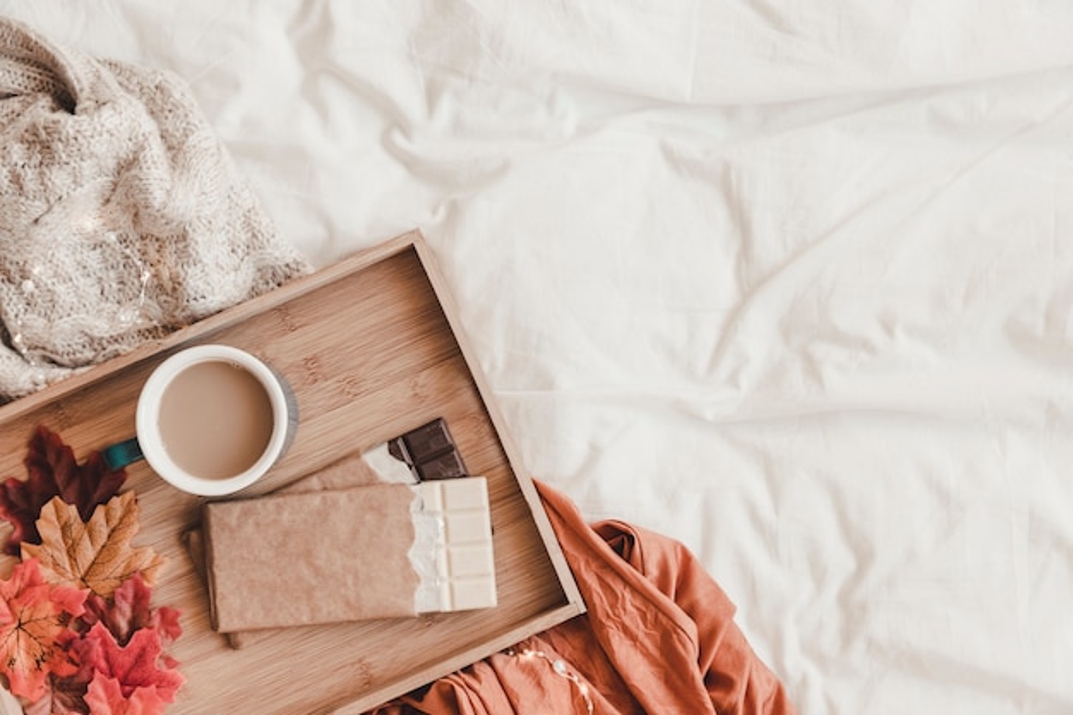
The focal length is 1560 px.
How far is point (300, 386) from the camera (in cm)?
91.2
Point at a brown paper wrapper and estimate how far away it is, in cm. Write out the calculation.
Position in the image: (311, 558)
Endpoints: (206, 570), (412, 544)
Apparent span = √((412 - 206)² + (570 - 544)²) = 208 px
Real span ≈ 11.8 cm
Depth = focal length × real span / apparent span = 1560 × 11.8 / 208 = 88.5 cm
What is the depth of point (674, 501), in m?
0.972
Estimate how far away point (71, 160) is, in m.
0.897
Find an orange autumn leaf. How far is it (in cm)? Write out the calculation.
Position in the image: (91, 546)
Endpoints: (23, 544), (163, 559)
Apparent span = √((163 - 23)² + (559 - 544)²) = 141 px
Real span ≈ 8.1 cm
Depth = focal length × real span / apparent span = 1560 × 8.1 / 141 = 89.6 cm
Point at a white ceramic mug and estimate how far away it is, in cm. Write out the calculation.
Position in the image: (211, 420)
Endpoints: (103, 451), (293, 398)
Apparent span = √((293 - 103)² + (451 - 398)²) = 197 px
Real span ≈ 11.0 cm
Depth = focal length × real span / apparent span = 1560 × 11.0 / 197 = 87.1 cm
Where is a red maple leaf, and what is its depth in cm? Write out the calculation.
Position in the image: (131, 660)
Endpoints: (77, 640), (182, 683)
Apparent span = √((182 - 77)² + (683 - 640)²) = 113 px
Real span ≈ 6.4 cm
Depth = focal length × real span / apparent span = 1560 × 6.4 / 113 = 88.4 cm
